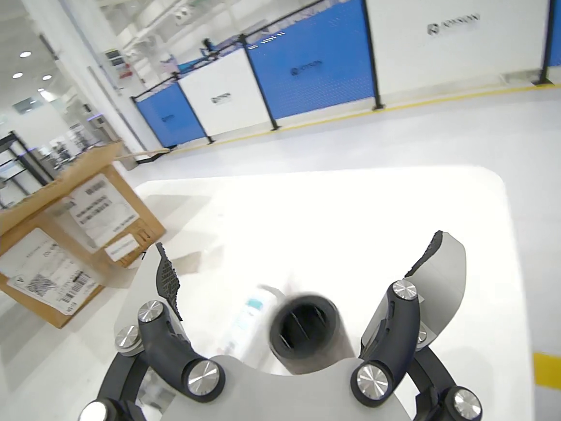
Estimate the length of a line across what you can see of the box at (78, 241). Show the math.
Real size: about 16.9 cm
Opposite edges: (41, 189), (105, 280)
Apparent size = sqrt((105 - 41)^2 + (280 - 189)^2) = 111 px
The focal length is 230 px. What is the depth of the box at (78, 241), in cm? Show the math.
Distance from the camera = focal length * real size / apparent size = 230 * 16.9 / 111 = 35.0 cm
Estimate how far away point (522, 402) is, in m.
0.131
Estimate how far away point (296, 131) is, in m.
2.978
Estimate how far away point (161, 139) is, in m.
4.820
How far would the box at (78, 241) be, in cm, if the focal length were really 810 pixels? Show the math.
Distance from the camera = focal length * real size / apparent size = 810 * 16.9 / 111 = 123.3 cm
